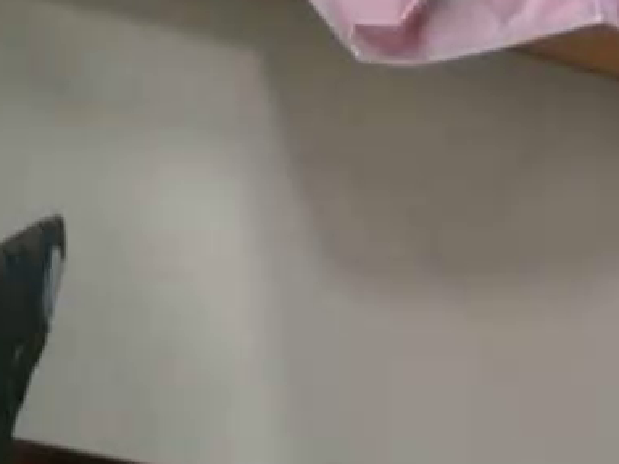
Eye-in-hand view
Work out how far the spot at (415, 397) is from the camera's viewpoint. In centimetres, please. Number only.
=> 27.1
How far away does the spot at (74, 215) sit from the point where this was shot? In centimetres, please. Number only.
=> 25.7
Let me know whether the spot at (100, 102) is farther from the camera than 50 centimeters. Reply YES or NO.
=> NO
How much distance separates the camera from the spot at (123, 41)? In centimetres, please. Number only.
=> 23.9
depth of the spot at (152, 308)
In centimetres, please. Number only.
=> 26.5
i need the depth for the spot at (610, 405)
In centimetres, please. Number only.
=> 27.4
